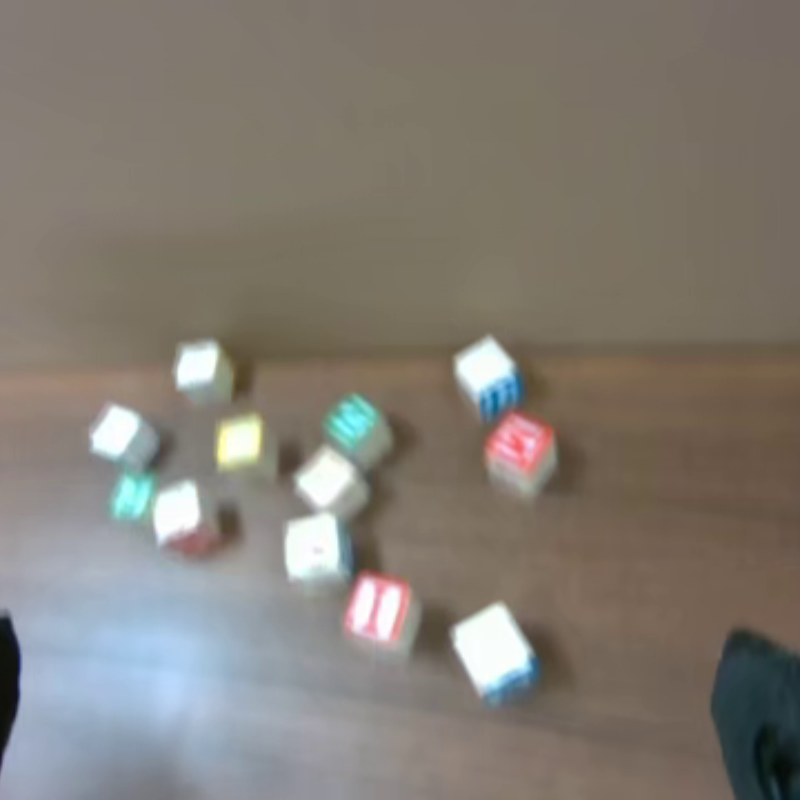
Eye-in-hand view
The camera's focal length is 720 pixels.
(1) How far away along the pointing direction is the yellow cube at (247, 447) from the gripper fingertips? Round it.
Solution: Something like 13 in.
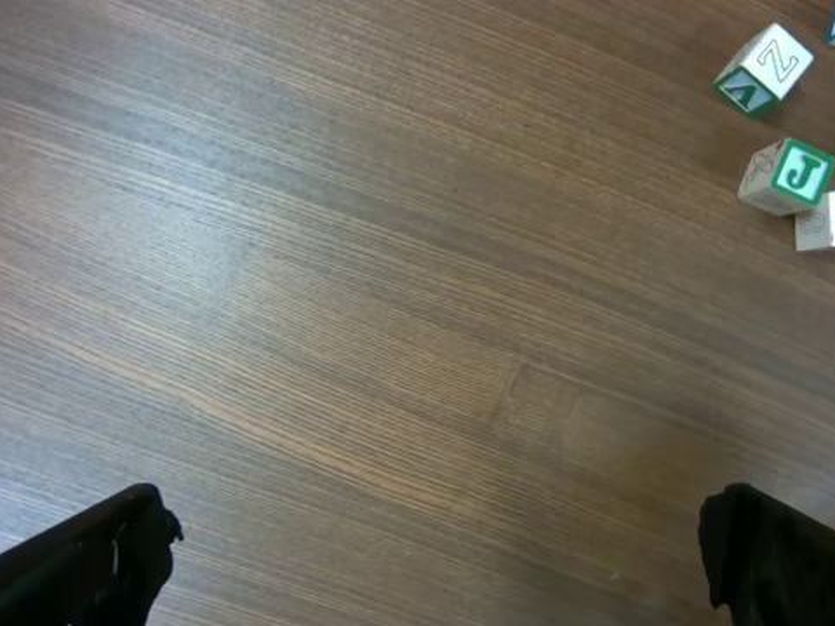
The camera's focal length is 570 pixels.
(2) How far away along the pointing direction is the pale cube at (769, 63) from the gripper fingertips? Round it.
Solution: Something like 10 in.
